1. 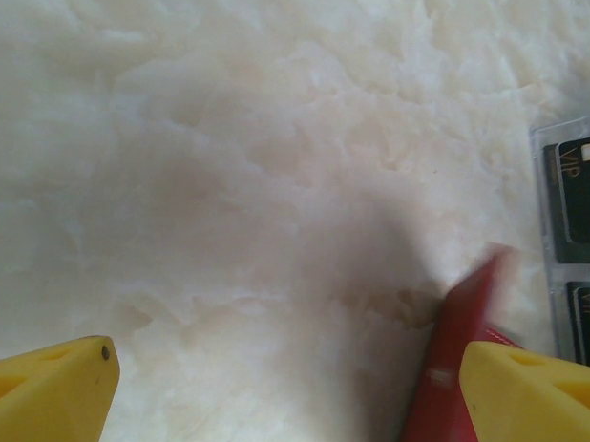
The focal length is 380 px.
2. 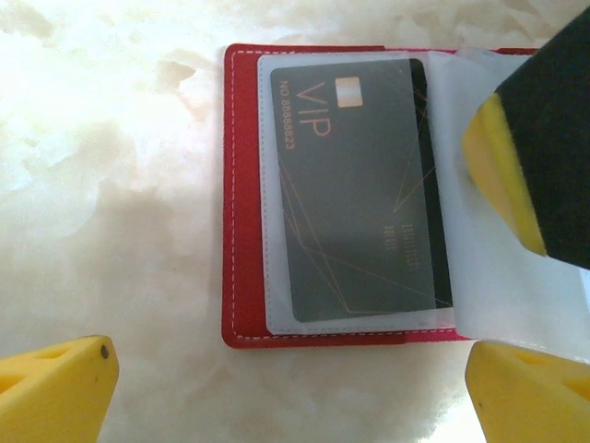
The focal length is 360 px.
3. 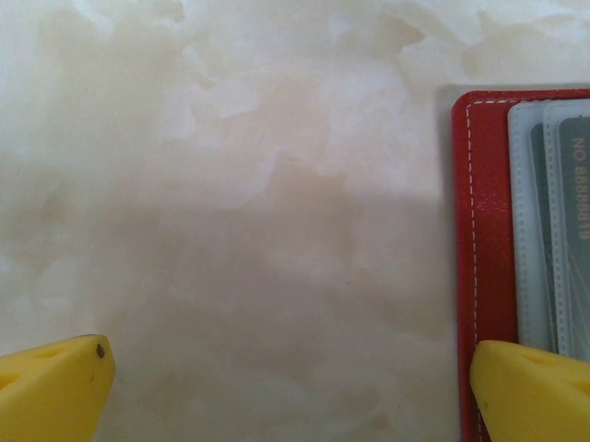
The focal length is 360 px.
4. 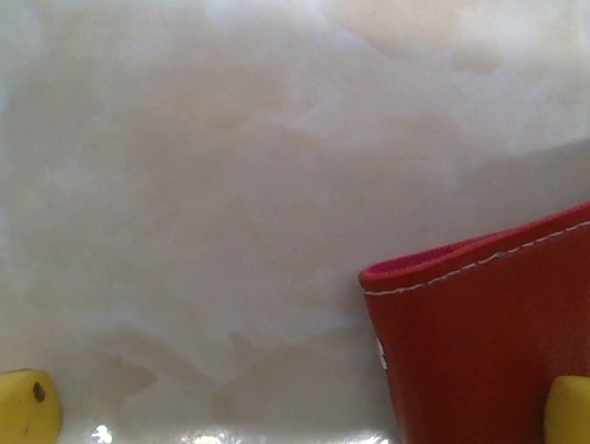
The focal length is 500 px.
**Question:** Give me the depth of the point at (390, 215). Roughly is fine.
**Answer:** roughly 10 cm

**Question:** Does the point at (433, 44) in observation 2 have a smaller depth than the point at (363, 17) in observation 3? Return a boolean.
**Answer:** false

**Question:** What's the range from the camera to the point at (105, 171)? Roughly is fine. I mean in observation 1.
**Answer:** roughly 14 cm

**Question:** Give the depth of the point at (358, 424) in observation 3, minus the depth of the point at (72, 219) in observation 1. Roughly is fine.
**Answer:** -3 cm

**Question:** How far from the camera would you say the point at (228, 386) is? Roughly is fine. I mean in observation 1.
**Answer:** roughly 15 cm

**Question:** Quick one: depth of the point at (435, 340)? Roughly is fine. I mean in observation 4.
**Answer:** roughly 9 cm

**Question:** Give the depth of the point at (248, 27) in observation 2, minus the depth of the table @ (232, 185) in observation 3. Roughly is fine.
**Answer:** 3 cm

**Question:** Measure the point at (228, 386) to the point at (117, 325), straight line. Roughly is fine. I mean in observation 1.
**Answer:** roughly 5 cm

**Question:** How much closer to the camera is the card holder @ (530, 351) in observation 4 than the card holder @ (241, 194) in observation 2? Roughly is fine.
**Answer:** 3 cm

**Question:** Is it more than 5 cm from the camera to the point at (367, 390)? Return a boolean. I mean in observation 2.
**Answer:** true

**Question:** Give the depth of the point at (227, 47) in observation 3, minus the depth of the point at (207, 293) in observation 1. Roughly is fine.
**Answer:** -4 cm

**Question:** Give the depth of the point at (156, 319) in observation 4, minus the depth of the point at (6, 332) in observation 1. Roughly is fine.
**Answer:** -2 cm

